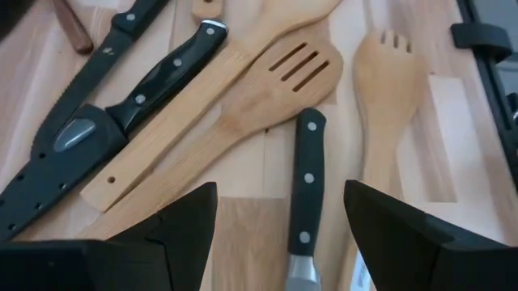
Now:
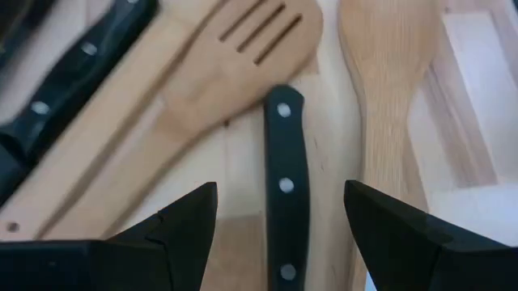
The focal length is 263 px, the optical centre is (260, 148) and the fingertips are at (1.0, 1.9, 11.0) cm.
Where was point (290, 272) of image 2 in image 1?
[306, 237]
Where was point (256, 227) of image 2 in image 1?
[281, 207]
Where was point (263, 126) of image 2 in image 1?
[294, 135]
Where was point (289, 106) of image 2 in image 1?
[315, 123]
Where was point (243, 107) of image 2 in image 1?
[281, 120]
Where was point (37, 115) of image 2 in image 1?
[137, 103]
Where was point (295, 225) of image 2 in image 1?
[312, 207]
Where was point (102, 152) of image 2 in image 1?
[177, 137]
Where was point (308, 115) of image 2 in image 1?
[327, 132]
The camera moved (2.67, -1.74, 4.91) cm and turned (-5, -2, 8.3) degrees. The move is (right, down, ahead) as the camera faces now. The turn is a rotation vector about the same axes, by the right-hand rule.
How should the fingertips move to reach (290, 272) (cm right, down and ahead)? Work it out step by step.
Same point in image 1: (306, 237)
Lens distortion: small
Corrected for the turn = (306, 237) rotated by (5, 2, -8.3) degrees = (325, 205)
Disparity in y = 205 − 272 = -67 px
Pixels from centre = 205 − 148 = 57 px
Depth = (focal length × move down − pixels from centre × move ahead) ÷ disparity = (263 × (-1.74) − 57 × 4.91) ÷ (-67) = (-457.62 − 279.87) ÷ (-67) = -737.49 ÷ (-67) = 11.0 cm
Right of the camera = (x − centre x) × depth ÷ focal length = (290 − 260) × 11.0 ÷ 263 = 1.3 cm
Down from the camera = (y − centre y) × depth ÷ focal length = (272 − 148) × 11.0 ÷ 263 = 5.2 cm
Offset = (right, down, depth) − fingertips = (1.3, 5.2, 11.0) − (1.0, 1.9, 11.0) = (0.3, 3.3, 0.0) cm
Between the fingers? no
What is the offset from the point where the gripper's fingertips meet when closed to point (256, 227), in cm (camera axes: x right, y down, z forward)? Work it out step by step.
Same point in image 1: (281, 207)
Lens distortion: small
Corrected for the turn = (281, 207) rotated by (5, 2, -8.3) degrees = (296, 179)
Disparity in y = 179 − 227 = -48 px
Pixels from centre = 179 − 148 = 31 px
Depth = (focal length × move down − pixels from centre × move ahead) ÷ disparity = (263 × (-1.74) − 31 × 4.91) ÷ (-48) = (-457.62 − 152.21) ÷ (-48) = -609.83 ÷ (-48) = 12.7 cm
Right of the camera = (x − centre x) × depth ÷ focal length = (256 − 260) × 12.7 ÷ 263 = -0.2 cm
Down from the camera = (y − centre y) × depth ÷ focal length = (227 − 148) × 12.7 ÷ 263 = 3.8 cm
Offset = (right, down, depth) − fingertips = (-0.2, 3.8, 12.7) − (1.0, 1.9, 11.0) = (-1.2, 1.9, 1.7) cm
Between the fingers? no
